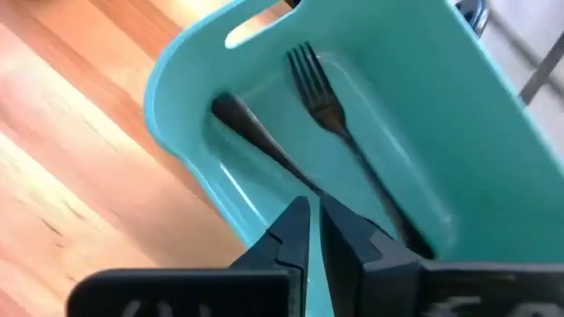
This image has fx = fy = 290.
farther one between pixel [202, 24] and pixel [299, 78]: pixel [299, 78]
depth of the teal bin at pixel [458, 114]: 16 centimeters
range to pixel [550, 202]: 15 centimeters
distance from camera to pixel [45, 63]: 17 centimeters
